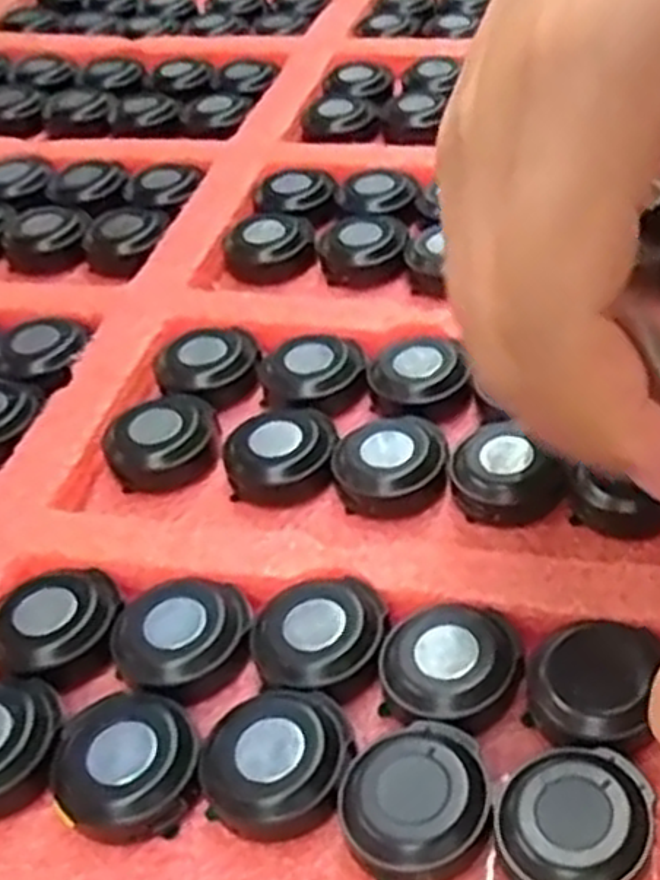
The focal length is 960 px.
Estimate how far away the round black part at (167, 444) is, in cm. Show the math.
Edge pixels: (102, 443), (217, 443)
Actual size ≈ 3.2 cm
Size in the image = 217 − 102 = 115 px
Distance = focal length × actual size / size in the image = 960 × 3.2 / 115 = 26.7 cm
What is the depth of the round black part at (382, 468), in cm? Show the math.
Edge pixels: (331, 468), (446, 468)
Actual size ≈ 3.0 cm
Size in the image = 446 − 331 = 115 px
Distance = focal length × actual size / size in the image = 960 × 3.0 / 115 = 25.0 cm
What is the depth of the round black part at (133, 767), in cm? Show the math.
Edge pixels: (124, 691), (124, 843)
Actual size ≈ 3.2 cm
Size in the image = 843 − 691 = 152 px
Distance = focal length × actual size / size in the image = 960 × 3.2 / 152 = 20.2 cm
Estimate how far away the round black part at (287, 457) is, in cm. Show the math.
Edge pixels: (222, 456), (332, 456)
Actual size ≈ 2.9 cm
Size in the image = 332 − 222 = 110 px
Distance = focal length × actual size / size in the image = 960 × 2.9 / 110 = 25.3 cm
